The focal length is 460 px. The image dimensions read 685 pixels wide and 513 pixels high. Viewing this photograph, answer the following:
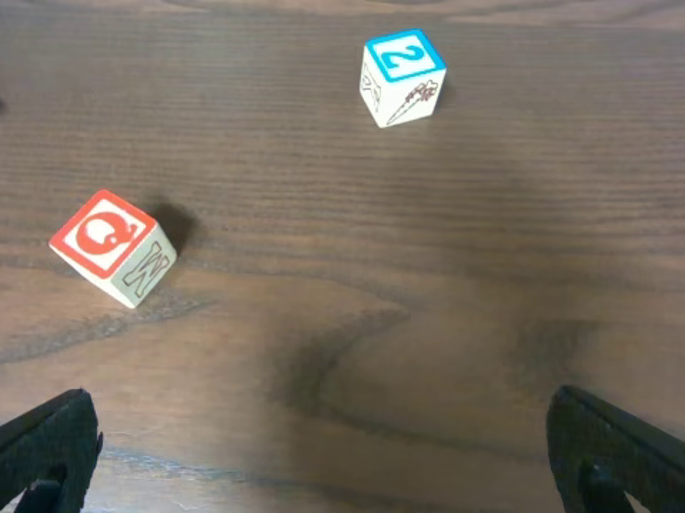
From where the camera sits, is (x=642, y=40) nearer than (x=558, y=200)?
No

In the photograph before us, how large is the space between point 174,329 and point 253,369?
0.120 ft

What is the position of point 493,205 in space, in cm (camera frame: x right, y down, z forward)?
(6.9, -2.3, 21.7)

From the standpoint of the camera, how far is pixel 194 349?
181mm

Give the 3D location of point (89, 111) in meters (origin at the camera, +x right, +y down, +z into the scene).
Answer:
(-0.130, -0.075, 0.229)

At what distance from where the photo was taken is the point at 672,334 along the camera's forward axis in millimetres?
194

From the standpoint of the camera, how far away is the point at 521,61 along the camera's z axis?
0.258 meters

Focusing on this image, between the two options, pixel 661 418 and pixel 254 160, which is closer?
pixel 661 418

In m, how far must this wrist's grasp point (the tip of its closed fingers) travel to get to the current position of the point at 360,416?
0.084

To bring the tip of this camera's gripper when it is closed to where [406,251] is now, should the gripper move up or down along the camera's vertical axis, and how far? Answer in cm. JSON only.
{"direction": "up", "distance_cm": 3.7}

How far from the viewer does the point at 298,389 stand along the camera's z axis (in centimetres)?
17.7

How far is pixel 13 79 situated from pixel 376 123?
0.643 feet

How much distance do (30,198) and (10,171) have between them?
21mm

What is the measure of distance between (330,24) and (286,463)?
0.231 meters

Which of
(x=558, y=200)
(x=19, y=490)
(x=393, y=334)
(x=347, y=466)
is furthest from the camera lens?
(x=558, y=200)

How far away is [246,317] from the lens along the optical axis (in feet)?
0.616

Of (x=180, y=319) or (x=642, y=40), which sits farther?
(x=642, y=40)

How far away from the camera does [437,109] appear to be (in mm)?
240

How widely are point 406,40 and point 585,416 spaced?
0.612 feet

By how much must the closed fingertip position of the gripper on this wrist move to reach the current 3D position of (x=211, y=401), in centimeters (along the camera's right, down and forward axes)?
(-4.4, 2.1, 7.8)

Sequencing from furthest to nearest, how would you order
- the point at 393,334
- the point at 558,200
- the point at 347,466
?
1. the point at 558,200
2. the point at 393,334
3. the point at 347,466

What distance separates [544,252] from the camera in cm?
20.7

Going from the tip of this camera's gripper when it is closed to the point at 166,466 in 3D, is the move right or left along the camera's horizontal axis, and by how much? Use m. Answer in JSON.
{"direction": "left", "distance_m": 0.058}

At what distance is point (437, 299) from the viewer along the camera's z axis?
19.5cm

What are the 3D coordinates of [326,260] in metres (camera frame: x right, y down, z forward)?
(-0.007, 0.002, 0.201)

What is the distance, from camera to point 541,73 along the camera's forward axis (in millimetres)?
254

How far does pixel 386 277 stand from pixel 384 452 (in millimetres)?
69
